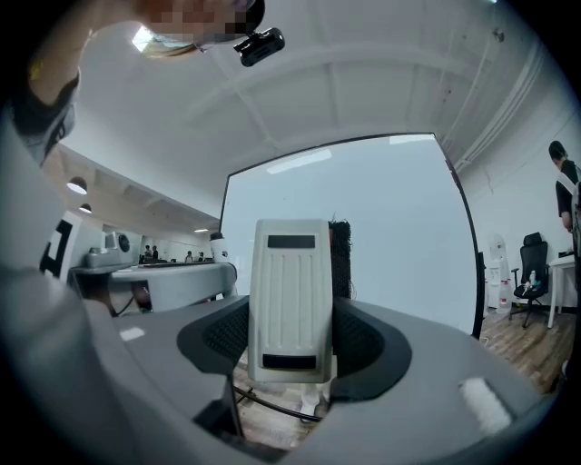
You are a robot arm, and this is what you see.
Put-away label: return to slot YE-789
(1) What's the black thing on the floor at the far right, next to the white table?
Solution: It's a black office chair.
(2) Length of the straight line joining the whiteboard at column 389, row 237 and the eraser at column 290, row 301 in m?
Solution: ~0.507 m
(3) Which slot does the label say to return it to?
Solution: YE-789
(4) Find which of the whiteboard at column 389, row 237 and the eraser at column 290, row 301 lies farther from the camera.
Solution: the whiteboard
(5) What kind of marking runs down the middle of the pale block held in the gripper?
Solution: It has raised or grooved lines running lengthwise between two dark rectangles.
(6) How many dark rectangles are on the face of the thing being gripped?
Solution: Two
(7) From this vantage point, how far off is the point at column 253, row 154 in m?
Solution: ~2.071 m
